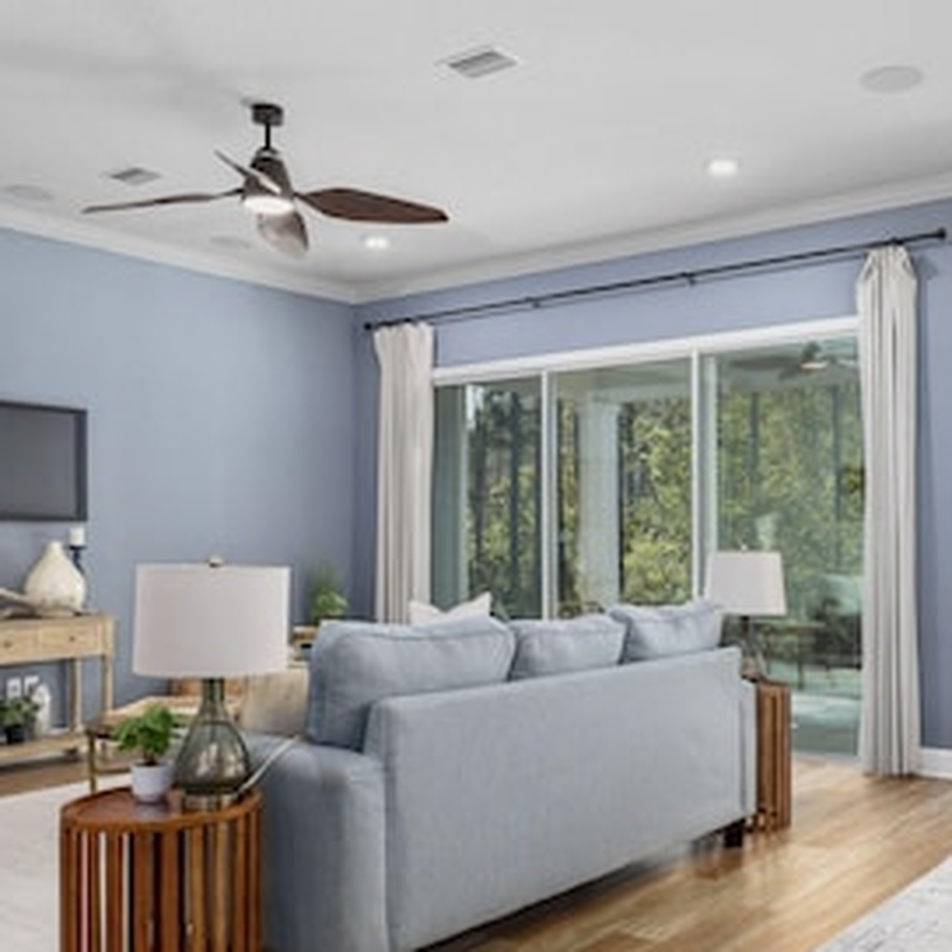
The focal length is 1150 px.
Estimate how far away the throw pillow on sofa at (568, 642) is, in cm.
359.8
